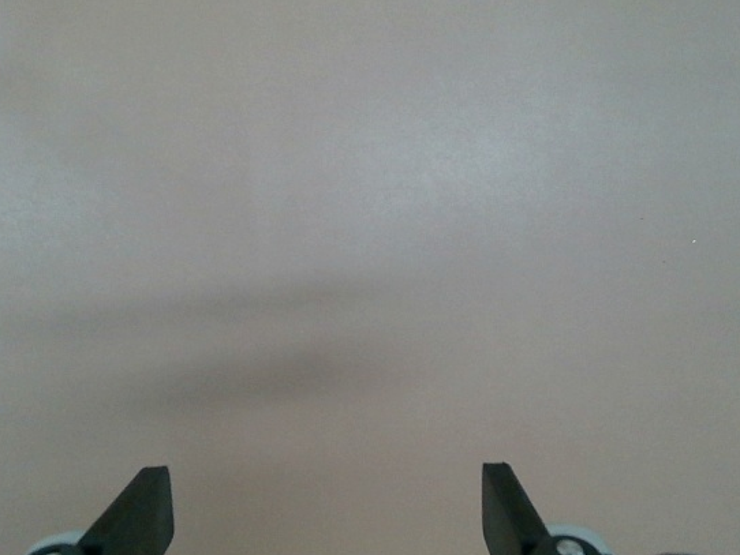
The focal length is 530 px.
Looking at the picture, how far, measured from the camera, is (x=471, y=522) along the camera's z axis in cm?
65.4

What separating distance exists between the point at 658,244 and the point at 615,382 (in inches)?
6.64

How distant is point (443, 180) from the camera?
1.978 feet

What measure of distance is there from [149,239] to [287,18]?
11.71 inches

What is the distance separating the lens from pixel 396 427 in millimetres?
640

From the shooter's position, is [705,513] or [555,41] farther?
[705,513]

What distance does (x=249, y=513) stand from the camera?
2.157 ft

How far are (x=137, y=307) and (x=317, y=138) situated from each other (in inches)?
11.59

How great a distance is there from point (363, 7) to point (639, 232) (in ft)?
1.315

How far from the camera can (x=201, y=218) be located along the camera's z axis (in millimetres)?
613

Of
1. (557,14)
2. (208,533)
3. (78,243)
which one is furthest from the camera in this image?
(208,533)

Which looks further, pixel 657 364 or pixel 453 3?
pixel 657 364

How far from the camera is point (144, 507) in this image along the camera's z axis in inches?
5.18

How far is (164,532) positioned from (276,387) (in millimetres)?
498

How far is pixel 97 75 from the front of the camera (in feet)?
1.951

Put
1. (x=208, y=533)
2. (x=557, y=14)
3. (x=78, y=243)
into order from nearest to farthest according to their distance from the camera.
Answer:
(x=557, y=14) → (x=78, y=243) → (x=208, y=533)

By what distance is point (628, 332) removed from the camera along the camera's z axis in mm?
620

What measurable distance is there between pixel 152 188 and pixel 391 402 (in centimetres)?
37.9

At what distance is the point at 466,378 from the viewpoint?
631 mm

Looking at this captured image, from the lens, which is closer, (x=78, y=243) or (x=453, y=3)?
(x=453, y=3)

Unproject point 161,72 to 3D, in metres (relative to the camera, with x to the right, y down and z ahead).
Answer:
(-0.236, -0.232, 0.593)

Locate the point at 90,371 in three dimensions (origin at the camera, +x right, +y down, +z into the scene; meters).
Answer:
(-0.343, 0.116, 0.639)

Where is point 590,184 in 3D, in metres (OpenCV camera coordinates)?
(0.250, -0.105, 0.600)
